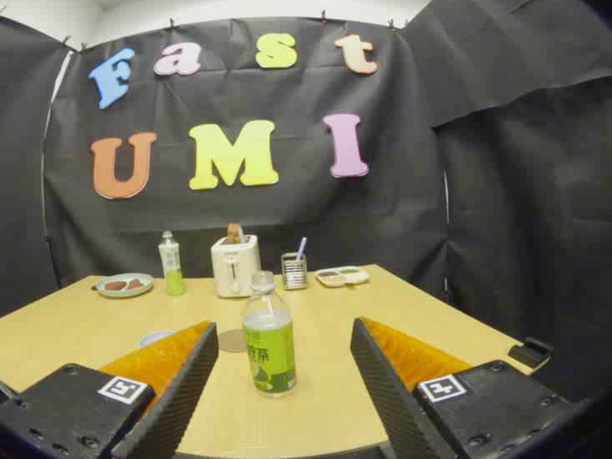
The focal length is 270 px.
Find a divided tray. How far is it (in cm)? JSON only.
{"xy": [343, 276], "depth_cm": 78.6}
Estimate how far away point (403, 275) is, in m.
1.025
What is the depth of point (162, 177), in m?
0.977
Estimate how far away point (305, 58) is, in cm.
103.0
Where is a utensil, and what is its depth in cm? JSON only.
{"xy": [294, 272], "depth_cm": 77.0}
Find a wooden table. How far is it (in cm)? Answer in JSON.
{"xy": [313, 409], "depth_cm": 24.7}
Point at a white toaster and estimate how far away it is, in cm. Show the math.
Position in the image: (236, 264)
Endpoints: (213, 269), (260, 265)
Size in the image = sqrt((260 - 213)^2 + (269 - 265)^2) = 47 px
Physical size ≈ 13.0 cm
Distance = focal length * physical size / size in the image = 270 * 13.0 / 47 = 74.7 cm
